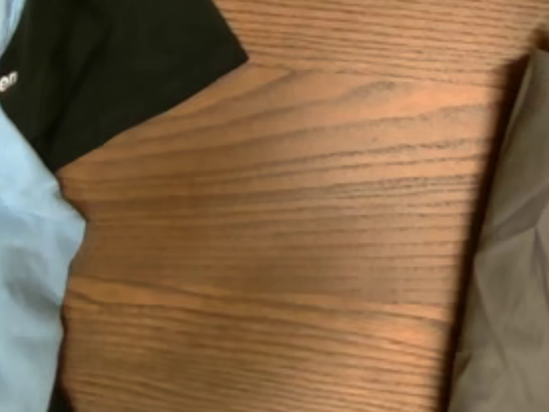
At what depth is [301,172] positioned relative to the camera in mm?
349

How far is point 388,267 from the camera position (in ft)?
1.148

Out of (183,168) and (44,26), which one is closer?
(44,26)

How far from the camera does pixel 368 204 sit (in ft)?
1.143

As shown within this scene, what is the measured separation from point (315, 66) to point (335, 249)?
9.9cm

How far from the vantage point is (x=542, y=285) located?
0.340 meters

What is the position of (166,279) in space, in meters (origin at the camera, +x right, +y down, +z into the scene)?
(-0.058, 0.039, 0.355)

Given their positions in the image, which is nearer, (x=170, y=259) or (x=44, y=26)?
(x=44, y=26)

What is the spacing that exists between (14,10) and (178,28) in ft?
0.269

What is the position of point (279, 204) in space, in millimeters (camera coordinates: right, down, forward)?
(3, -2, 350)

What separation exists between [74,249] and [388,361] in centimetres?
17.9

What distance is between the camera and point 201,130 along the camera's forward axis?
0.350m

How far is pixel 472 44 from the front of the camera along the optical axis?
1.121ft

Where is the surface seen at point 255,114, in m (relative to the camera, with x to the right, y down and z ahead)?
(-0.010, -0.050, 0.348)

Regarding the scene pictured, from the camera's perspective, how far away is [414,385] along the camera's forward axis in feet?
1.157

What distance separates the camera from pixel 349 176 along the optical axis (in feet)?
1.142

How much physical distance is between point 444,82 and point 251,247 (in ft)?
0.450

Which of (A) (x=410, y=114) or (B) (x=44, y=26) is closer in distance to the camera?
(B) (x=44, y=26)

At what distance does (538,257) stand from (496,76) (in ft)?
0.327

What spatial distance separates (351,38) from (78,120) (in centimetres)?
15.3

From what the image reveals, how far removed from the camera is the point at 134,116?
13.71 inches
